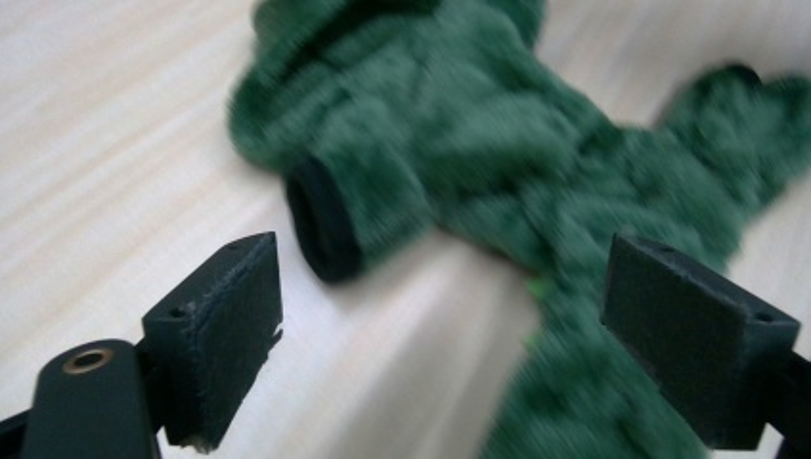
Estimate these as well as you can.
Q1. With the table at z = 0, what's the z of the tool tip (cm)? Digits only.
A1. 5.9

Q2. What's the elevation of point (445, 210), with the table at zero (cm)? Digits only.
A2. 1.8

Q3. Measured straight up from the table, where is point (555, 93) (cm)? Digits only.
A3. 4.1

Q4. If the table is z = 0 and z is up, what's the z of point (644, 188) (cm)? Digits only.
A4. 2.9

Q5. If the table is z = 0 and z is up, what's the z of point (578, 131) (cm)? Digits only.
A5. 3.8

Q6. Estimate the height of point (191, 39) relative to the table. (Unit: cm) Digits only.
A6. 0.0

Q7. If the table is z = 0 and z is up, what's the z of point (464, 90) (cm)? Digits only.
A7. 4.7

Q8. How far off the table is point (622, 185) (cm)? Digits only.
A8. 2.9

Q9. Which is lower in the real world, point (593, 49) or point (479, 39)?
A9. point (593, 49)

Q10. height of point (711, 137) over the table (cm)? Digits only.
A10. 2.2

